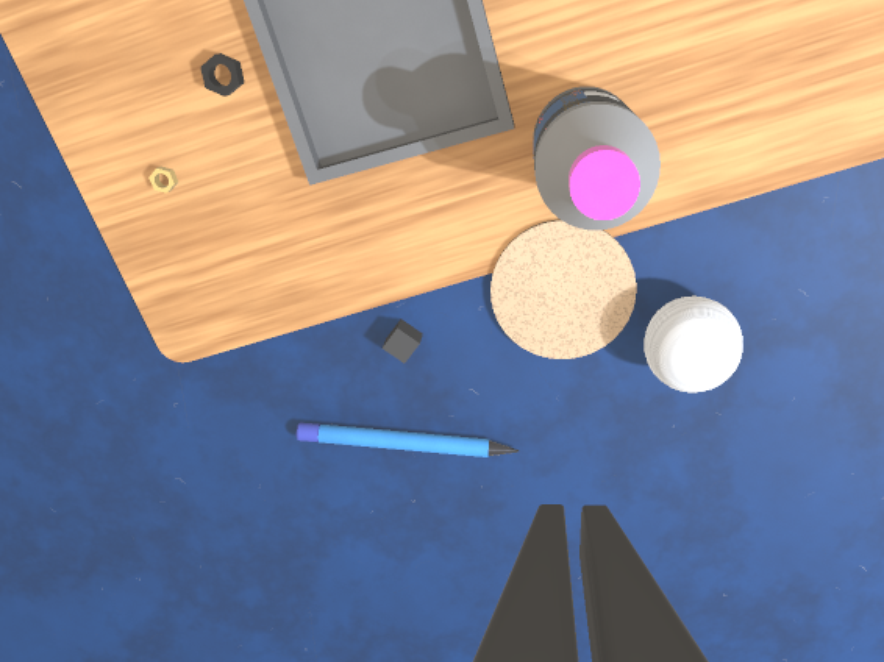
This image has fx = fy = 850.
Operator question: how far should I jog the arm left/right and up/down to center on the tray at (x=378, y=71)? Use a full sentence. Getting the TCP in line with the tray at (x=378, y=71) takes 8.4 cm left and 4.4 cm up.
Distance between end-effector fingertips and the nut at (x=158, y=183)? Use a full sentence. The straight-line distance between the gripper tips and the nut at (x=158, y=183) is 43.4 cm.
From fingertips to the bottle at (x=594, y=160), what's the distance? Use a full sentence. The straight-line distance between the gripper tips and the bottle at (x=594, y=160) is 25.0 cm.
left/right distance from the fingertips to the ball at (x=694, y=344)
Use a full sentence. The horizontal offset in the image from the tool tip to the ball at (x=694, y=344) is 9.1 cm right.
